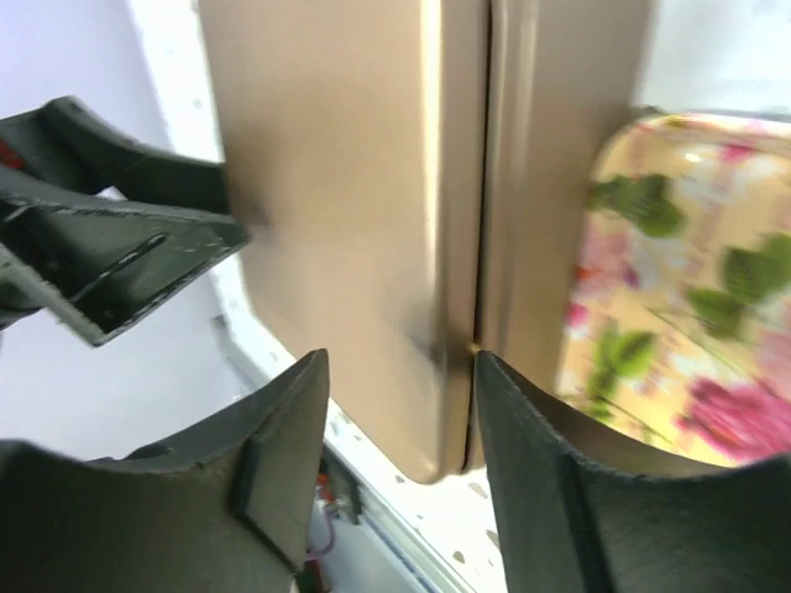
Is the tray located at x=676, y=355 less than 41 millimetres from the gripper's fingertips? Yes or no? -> no
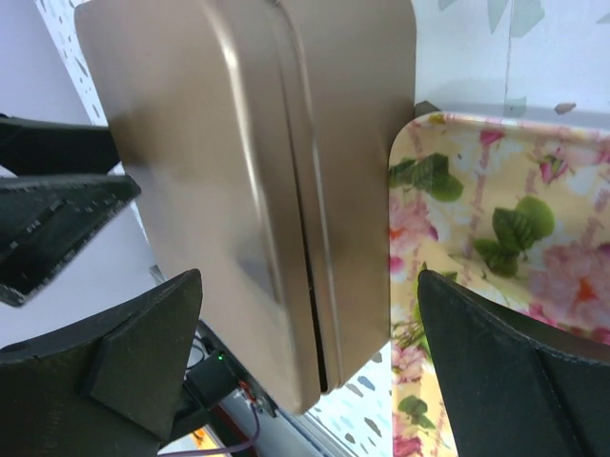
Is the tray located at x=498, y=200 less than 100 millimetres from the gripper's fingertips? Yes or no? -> yes
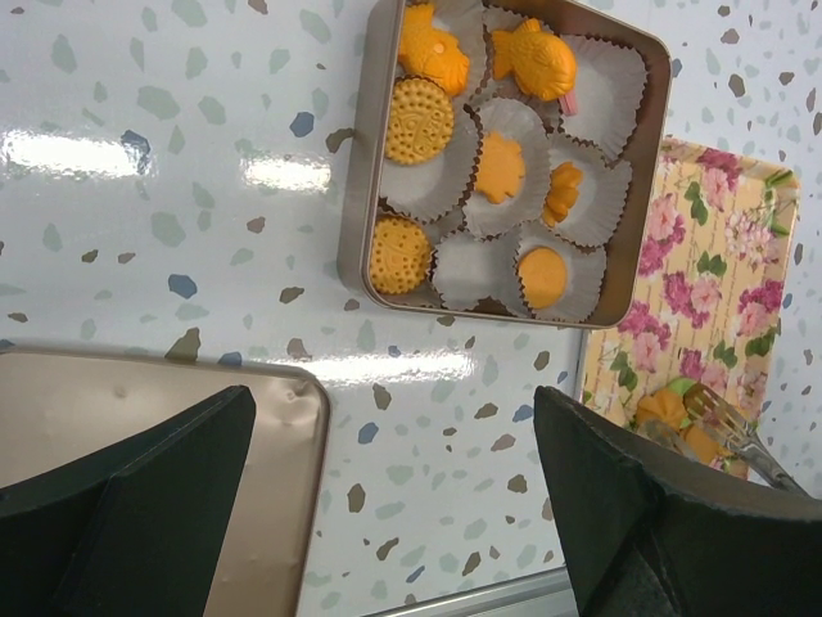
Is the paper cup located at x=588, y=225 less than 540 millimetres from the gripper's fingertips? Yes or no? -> yes
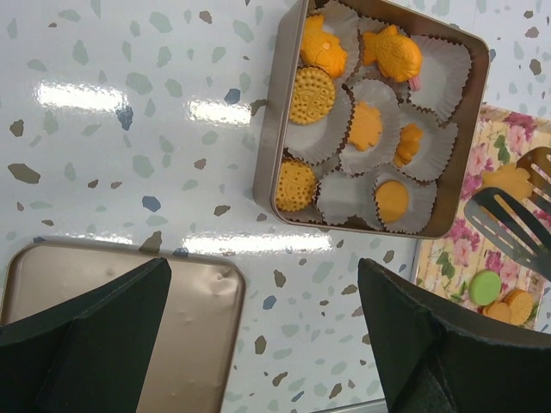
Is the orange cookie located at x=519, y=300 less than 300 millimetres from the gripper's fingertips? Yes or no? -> no
